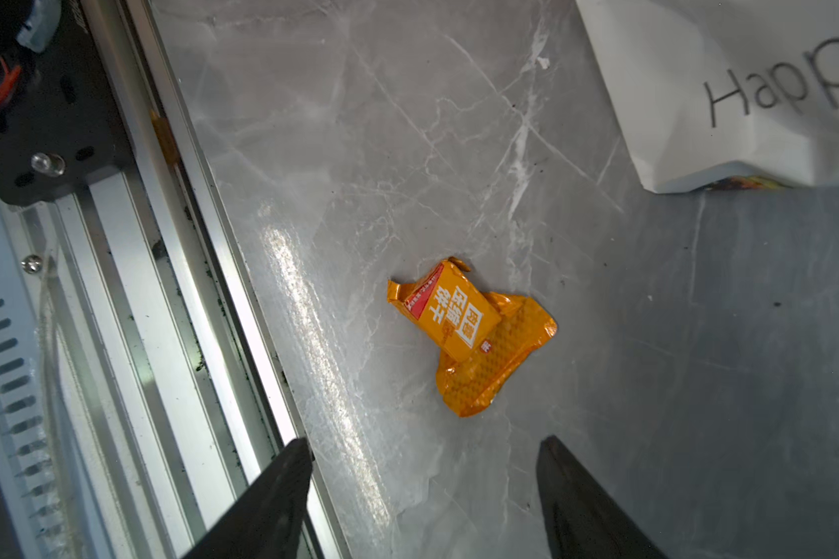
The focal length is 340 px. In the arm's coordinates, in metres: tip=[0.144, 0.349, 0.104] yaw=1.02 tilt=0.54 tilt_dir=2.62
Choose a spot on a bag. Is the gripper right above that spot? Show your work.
Bag: pixel (758, 70)
Going straight down, the gripper lands at: (422, 374)
Error right in the image ≈ 0.130 m
Error up in the image ≈ 0.120 m
Image right, in the arm's axes = (cos(yaw), sin(yaw)) = (cos(1.02), sin(1.02)) = (0.523, 0.852)
Image up, in the arm's axes = (-sin(yaw), cos(yaw)) = (-0.852, 0.523)
Move = error right × image right + error up × image up = 0.130 × (0.523, 0.852) + 0.120 × (-0.852, 0.523) = (-0.034, 0.174) m
Target = tip + move = (0.144, 0.349) + (-0.034, 0.174) = (0.110, 0.523) m
Length of the move = √((-0.034)² + 0.174²) = 0.177 m
Lined up (within 0.02 m)? 0.177 ≥ 0.02, so no
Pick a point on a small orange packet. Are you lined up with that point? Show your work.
Small orange packet: pixel (485, 330)
Going straight down, the gripper lands at: (422, 374)
Error right in the image ≈ 0.032 m
Error up in the image ≈ 0.024 m
Image right, in the arm's axes = (cos(yaw), sin(yaw)) = (cos(1.02), sin(1.02)) = (0.523, 0.852)
Image up, in the arm's axes = (-sin(yaw), cos(yaw)) = (-0.852, 0.523)
Move = error right × image right + error up × image up = 0.032 × (0.523, 0.852) + 0.024 × (-0.852, 0.523) = (-0.004, 0.040) m
Target = tip + move = (0.144, 0.349) + (-0.004, 0.040) = (0.140, 0.389) m
Length of the move = √((-0.004)² + 0.040²) = 0.040 m
Lined up (within 0.02 m)? 0.040 ≥ 0.02, so no
